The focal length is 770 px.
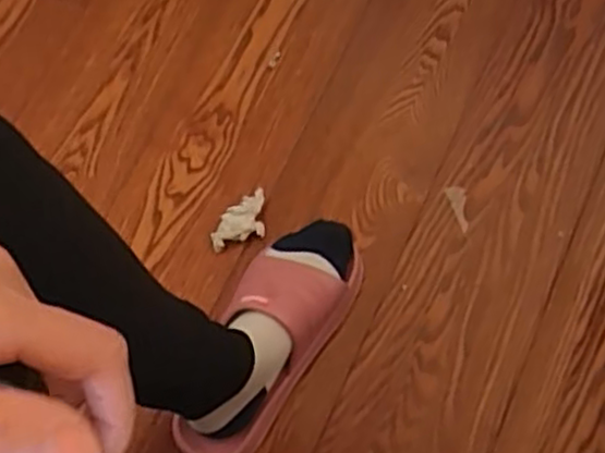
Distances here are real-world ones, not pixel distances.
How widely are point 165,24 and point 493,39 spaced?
0.360 metres

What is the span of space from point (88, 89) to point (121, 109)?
44mm

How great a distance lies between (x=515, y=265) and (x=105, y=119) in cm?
45.1

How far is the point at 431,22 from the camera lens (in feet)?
2.720

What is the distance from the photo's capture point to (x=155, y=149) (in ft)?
2.652

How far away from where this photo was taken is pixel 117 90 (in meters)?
0.835

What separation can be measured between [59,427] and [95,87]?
682 mm

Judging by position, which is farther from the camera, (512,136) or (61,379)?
(512,136)

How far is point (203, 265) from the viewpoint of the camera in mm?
766

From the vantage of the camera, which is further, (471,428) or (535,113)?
(535,113)

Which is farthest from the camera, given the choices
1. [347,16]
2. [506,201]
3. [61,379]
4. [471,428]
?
[347,16]

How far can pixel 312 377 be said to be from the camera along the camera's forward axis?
0.718 meters

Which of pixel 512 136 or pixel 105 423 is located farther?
pixel 512 136

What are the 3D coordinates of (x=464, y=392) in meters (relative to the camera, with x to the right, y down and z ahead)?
(0.150, 0.153, 0.706)

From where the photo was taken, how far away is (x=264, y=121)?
811 mm

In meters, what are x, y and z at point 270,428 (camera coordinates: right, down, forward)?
(-0.029, 0.186, 0.710)

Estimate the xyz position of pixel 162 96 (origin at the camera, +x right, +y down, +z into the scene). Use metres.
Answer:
(-0.149, -0.139, 0.829)

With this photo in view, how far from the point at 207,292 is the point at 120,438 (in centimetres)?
51.5

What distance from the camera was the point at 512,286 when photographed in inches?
28.96

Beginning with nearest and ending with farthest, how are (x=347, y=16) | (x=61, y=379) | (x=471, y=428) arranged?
(x=61, y=379) < (x=471, y=428) < (x=347, y=16)

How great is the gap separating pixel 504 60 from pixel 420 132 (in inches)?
4.90

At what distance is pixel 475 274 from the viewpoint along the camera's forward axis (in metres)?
0.740

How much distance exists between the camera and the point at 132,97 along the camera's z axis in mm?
828
